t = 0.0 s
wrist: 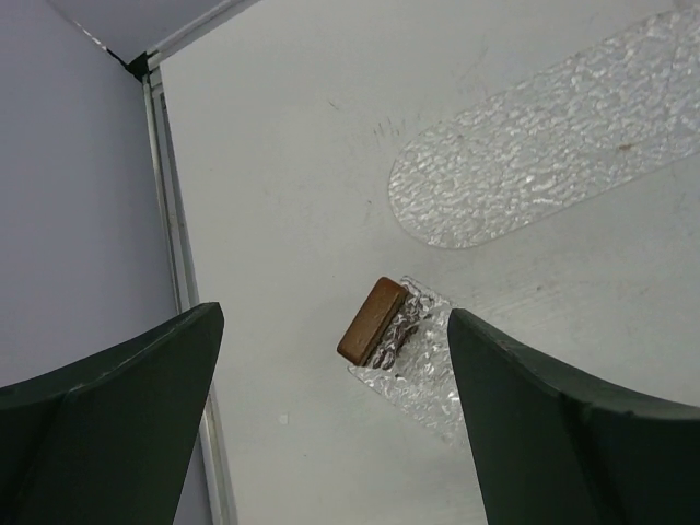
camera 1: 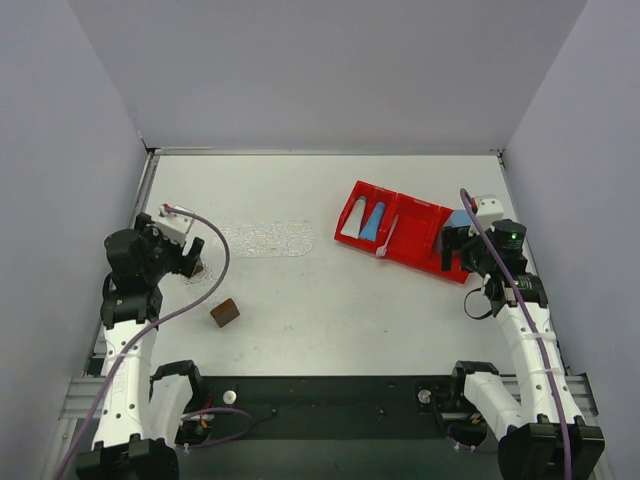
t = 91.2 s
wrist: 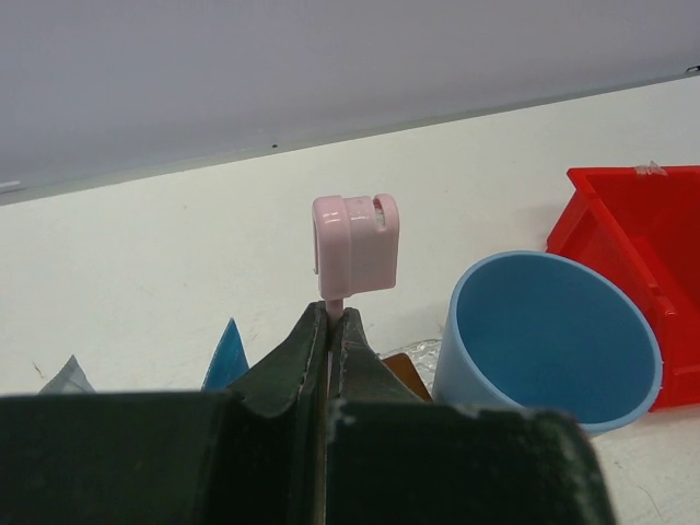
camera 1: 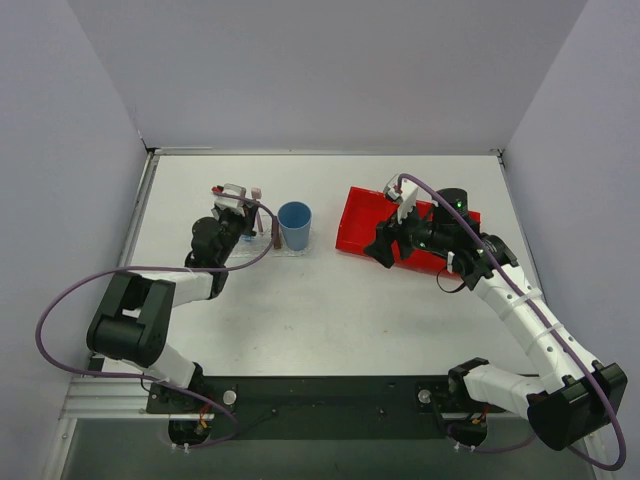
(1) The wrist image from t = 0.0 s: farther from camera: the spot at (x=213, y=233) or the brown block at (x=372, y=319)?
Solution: spot at (x=213, y=233)
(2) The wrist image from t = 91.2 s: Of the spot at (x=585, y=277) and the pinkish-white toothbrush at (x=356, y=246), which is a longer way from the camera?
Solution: spot at (x=585, y=277)
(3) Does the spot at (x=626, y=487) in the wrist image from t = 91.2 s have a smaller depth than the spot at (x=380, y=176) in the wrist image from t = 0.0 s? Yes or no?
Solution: yes
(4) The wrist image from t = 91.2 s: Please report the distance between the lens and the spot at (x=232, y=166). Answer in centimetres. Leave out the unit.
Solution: 44.5
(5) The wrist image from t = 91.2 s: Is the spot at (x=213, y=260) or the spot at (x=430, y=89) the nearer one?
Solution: spot at (x=213, y=260)
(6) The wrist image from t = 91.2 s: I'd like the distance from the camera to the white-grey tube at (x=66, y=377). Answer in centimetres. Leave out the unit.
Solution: 11.5
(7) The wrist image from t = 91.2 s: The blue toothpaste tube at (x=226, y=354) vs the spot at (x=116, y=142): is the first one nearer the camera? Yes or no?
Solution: yes
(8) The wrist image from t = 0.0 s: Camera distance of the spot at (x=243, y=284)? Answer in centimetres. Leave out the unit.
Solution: 41.2
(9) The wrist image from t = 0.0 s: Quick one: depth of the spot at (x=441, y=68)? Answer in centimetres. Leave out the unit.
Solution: 39.2
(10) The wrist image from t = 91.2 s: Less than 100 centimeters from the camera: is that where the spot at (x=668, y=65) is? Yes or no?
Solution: yes
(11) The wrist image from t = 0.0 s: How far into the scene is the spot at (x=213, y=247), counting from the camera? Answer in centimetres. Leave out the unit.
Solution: 43.7
